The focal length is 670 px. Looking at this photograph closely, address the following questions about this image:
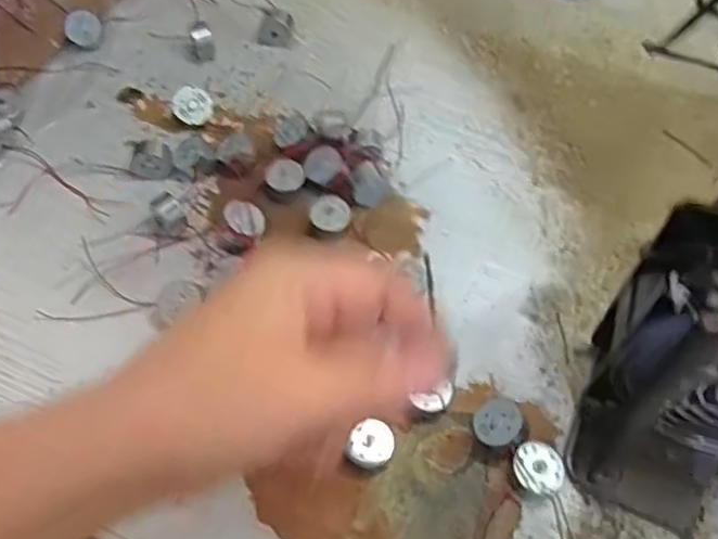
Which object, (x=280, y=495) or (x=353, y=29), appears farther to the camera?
(x=353, y=29)

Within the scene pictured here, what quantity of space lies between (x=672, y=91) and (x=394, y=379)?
0.345 m

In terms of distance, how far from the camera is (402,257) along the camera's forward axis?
0.381 metres

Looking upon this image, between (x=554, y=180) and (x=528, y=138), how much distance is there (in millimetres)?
37

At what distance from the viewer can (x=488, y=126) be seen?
44.1 cm

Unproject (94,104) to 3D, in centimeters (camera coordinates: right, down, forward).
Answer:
(-17.7, -11.1, 44.9)

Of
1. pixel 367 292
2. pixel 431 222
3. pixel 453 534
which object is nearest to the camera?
pixel 367 292

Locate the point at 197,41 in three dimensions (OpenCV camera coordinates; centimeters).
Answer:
(-11.0, -15.6, 45.7)

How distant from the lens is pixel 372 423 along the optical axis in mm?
316

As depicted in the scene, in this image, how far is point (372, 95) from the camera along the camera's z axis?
0.449 metres

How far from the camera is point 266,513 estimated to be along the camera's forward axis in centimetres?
31.1

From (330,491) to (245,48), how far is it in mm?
312

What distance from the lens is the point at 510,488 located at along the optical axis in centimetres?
31.7

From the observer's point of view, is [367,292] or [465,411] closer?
[367,292]

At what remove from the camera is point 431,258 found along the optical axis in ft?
1.265

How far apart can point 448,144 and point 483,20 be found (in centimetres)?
12.8

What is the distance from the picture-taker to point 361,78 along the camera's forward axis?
45.7cm

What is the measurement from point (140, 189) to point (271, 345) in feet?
0.764

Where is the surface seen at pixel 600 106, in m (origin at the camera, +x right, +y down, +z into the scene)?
(0.162, -0.110, 0.451)

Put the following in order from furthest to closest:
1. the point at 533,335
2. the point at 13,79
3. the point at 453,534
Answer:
the point at 13,79
the point at 533,335
the point at 453,534

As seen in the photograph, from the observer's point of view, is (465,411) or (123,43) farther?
(123,43)

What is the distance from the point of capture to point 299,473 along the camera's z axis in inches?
12.58
